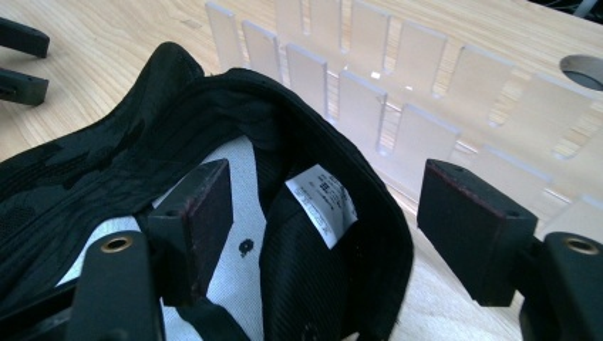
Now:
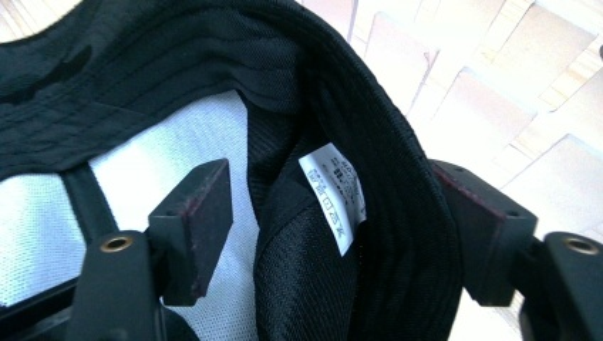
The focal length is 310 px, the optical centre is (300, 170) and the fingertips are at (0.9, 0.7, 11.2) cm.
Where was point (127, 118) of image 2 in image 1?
[173, 168]
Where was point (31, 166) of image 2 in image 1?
[115, 213]
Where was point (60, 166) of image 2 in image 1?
[133, 210]
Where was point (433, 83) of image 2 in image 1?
[388, 117]
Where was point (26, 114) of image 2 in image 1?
[108, 176]
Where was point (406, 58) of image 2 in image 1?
[366, 101]
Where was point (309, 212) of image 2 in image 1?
[297, 216]
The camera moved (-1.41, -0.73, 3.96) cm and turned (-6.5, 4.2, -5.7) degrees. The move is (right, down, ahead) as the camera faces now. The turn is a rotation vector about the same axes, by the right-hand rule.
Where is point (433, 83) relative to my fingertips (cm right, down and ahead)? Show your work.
Same point in image 1: (388, 117)
Lens distortion: small
With the camera's turn undone = (388, 117) rotated by (6.5, -4.2, 5.7) degrees = (372, 89)
Shift in x = 372 - 433 = -61 px
Pixels from centre = 372 - 300 = 72 px
Depth = (focal length * move right - pixels from centre * move ahead) / shift = (310 * (-1.41) - 72 * 3.96) / (-61) = (-437.1 - 285.12) / (-61) = -722.22 / (-61) = 11.8 cm
Right of the camera = (x - centre x) * depth / focal length = (433 - 300) * 11.8 / 310 = 5.1 cm
Down from the camera = (y - centre y) * depth / focal length = (83 - 170) * 11.8 / 310 = -3.3 cm
From the fingertips = (right, down, depth) - fingertips = (5.1, -3.3, 11.8) - (0.9, 0.7, 11.2) = (4.2, -4.0, 0.6) cm
Is that point where the fingertips would close? no
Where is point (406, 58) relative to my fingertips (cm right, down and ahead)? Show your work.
Same point in image 1: (366, 101)
Lens distortion: small
With the camera's turn undone = (366, 101) rotated by (6.5, -4.2, 5.7) degrees = (353, 70)
Shift in x = 353 - 406 = -53 px
Pixels from centre = 353 - 300 = 53 px
Depth = (focal length * move right - pixels from centre * move ahead) / shift = (310 * (-1.41) - 53 * 3.96) / (-53) = (-437.1 - 209.88) / (-53) = -646.98 / (-53) = 12.2 cm
Right of the camera = (x - centre x) * depth / focal length = (406 - 300) * 12.2 / 310 = 4.2 cm
Down from the camera = (y - centre y) * depth / focal length = (58 - 170) * 12.2 / 310 = -4.4 cm
From the fingertips = (right, down, depth) - fingertips = (4.2, -4.4, 12.2) - (0.9, 0.7, 11.2) = (3.3, -5.1, 1.0) cm
Is that point where the fingertips would close? no
